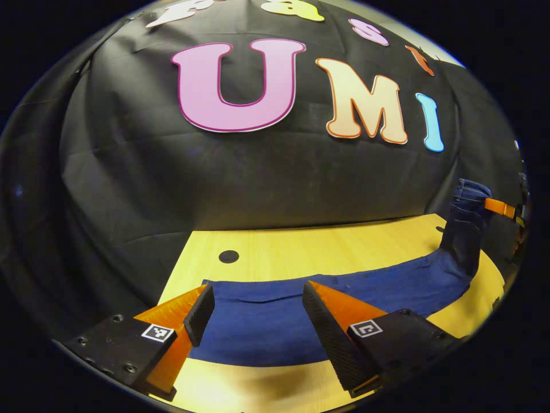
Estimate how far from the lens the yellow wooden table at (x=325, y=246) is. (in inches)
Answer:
19.7 in.
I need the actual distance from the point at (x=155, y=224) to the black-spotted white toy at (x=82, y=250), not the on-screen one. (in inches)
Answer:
Not in the image.
